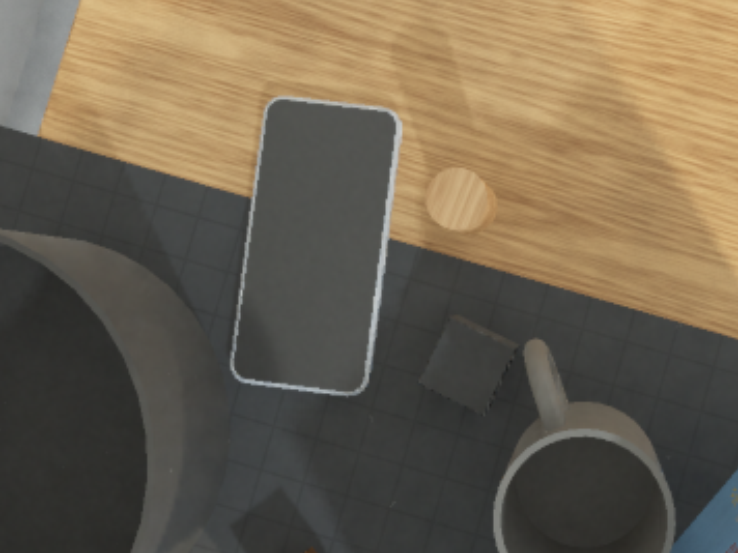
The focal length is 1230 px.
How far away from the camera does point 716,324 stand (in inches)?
23.06

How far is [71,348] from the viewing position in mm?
637

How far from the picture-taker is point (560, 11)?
599 mm

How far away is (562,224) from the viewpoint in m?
0.599

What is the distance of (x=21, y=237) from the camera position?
54.6cm

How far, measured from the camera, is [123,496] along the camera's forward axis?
2.074 ft

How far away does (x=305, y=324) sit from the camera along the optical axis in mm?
612
